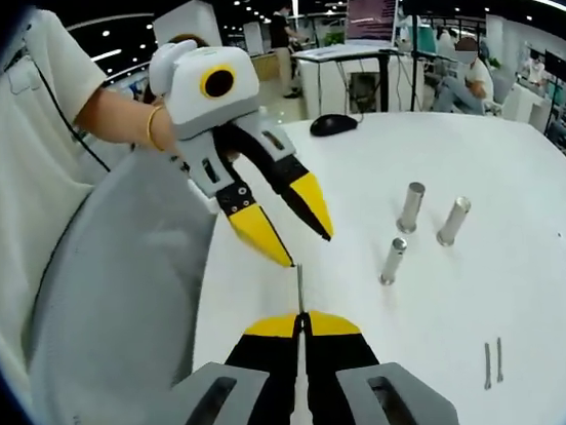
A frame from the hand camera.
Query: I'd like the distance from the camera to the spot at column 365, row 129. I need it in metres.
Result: Around 0.44 m.
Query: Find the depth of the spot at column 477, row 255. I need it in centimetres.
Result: About 18 cm from the camera.
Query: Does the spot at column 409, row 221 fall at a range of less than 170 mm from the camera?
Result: no
